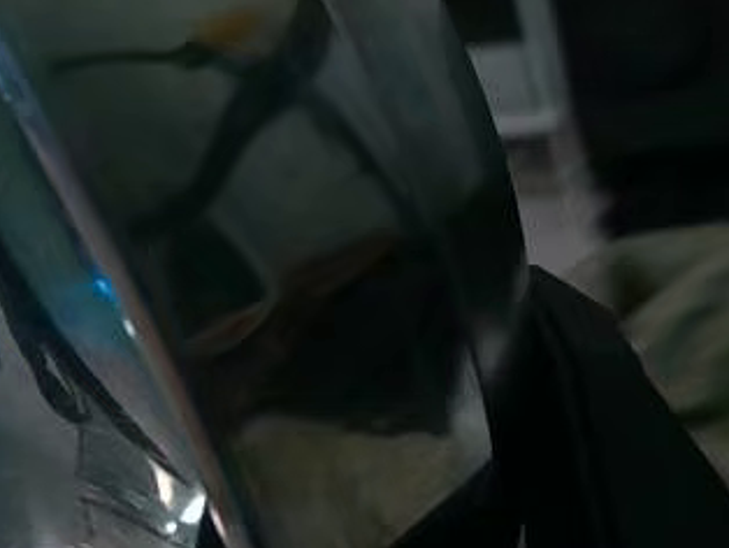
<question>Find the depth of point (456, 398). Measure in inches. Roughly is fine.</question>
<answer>Depth: 3 in.</answer>
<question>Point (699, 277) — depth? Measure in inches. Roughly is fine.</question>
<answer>23 in or so.</answer>
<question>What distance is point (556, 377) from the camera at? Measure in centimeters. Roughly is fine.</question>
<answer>About 8 cm from the camera.</answer>
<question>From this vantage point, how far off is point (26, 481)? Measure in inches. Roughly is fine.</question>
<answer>About 7 in.</answer>
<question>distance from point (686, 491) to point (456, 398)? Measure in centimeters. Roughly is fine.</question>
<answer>Roughly 2 cm.</answer>
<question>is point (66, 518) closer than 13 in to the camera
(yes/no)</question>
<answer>Yes</answer>
